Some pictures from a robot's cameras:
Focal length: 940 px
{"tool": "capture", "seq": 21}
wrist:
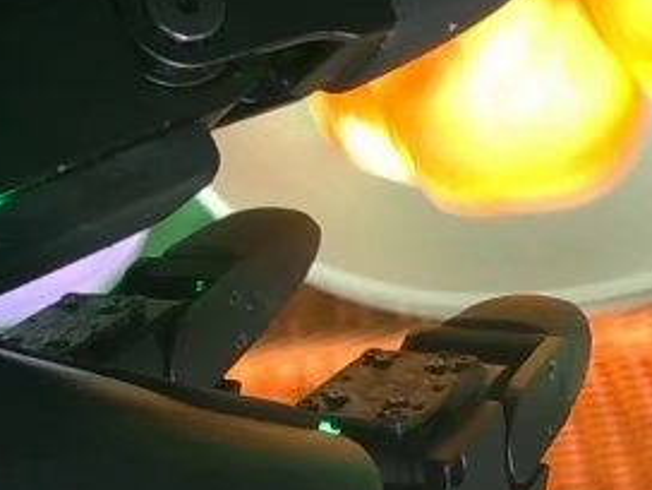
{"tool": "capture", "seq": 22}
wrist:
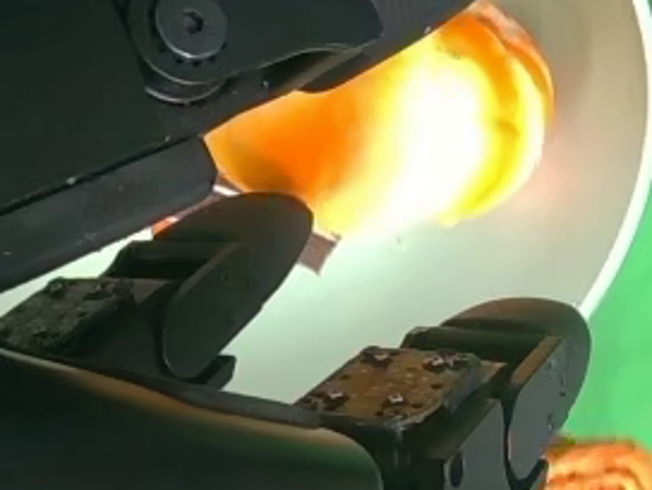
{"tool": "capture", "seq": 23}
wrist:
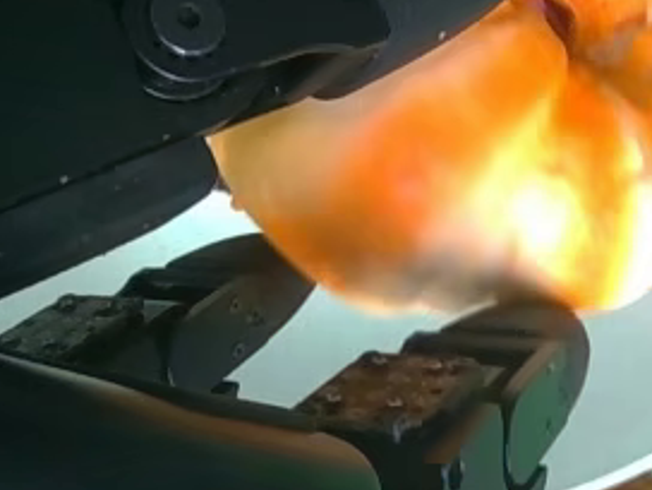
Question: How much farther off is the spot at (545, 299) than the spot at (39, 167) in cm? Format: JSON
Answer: {"estimate_cm": 6.3}

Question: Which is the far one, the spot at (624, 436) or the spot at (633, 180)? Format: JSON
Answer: {"estimate": "spot at (624, 436)"}

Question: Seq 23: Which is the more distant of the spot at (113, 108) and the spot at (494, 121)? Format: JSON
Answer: {"estimate": "spot at (494, 121)"}

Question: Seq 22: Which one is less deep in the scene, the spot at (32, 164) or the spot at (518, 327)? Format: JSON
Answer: {"estimate": "spot at (32, 164)"}

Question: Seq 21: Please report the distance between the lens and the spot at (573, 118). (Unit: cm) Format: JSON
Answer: {"estimate_cm": 20.9}

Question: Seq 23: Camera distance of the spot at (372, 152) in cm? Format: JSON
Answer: {"estimate_cm": 12.8}

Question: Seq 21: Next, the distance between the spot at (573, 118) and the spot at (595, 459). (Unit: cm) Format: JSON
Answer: {"estimate_cm": 30.6}

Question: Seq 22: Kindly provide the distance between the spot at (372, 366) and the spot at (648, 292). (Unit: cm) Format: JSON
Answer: {"estimate_cm": 31.5}

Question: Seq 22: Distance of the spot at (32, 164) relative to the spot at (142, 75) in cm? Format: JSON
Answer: {"estimate_cm": 1.3}

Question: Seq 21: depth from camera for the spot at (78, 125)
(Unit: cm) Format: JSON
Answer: {"estimate_cm": 7.9}

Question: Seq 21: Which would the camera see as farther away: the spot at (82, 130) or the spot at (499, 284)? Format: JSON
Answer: {"estimate": "spot at (499, 284)"}

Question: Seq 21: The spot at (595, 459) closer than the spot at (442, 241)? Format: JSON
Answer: {"estimate": false}

